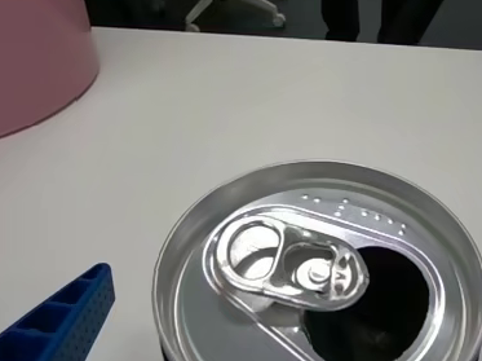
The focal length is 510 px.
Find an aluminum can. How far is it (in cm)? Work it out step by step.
Location: (315, 348)
Opposite edges: (163, 350), (478, 350)
Span in the image = 478 - 163 = 315 px
Real span ≈ 4.4 cm
Depth = focal length × real span / span in the image = 510 × 4.4 / 315 = 7.1 cm
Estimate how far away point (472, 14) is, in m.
2.52
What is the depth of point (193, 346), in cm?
7.2
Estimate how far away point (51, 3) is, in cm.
28.1
